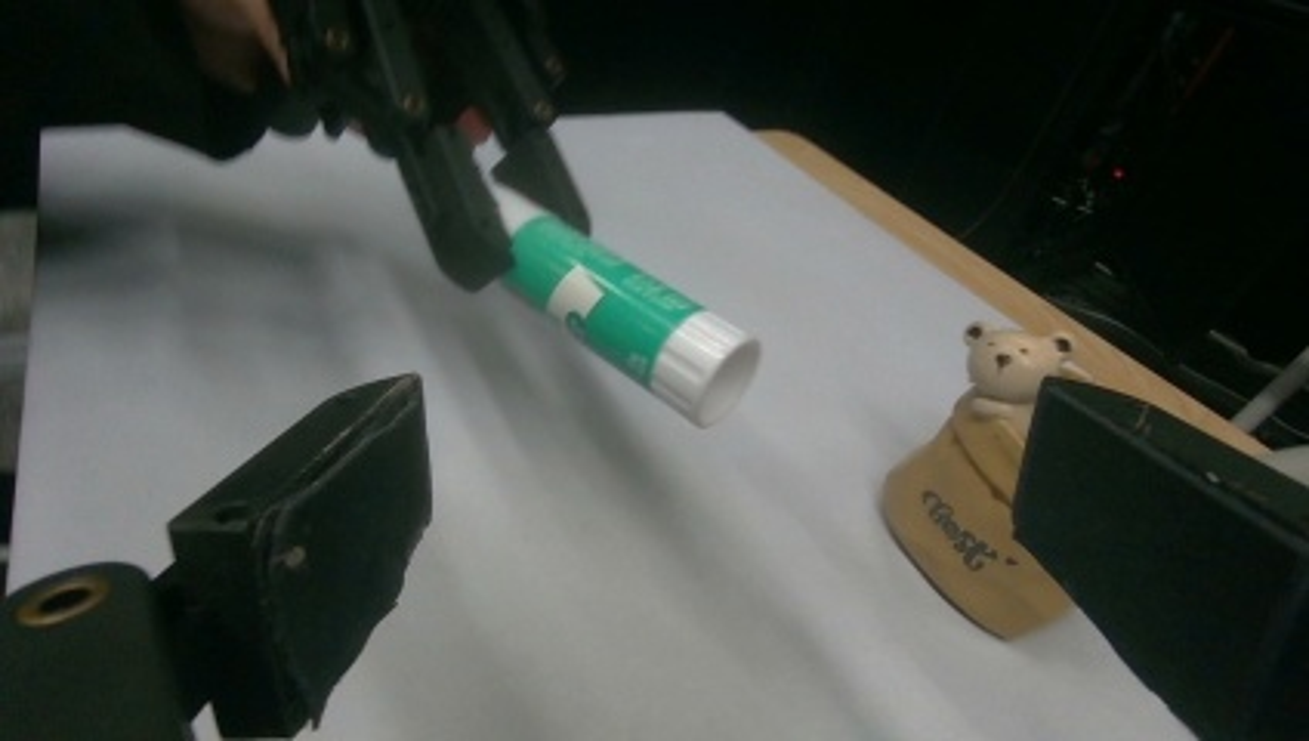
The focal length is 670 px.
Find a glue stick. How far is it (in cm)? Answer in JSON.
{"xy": [665, 341], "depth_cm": 15.4}
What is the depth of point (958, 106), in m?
1.42
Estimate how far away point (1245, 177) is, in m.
1.43
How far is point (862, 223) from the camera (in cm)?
50.8
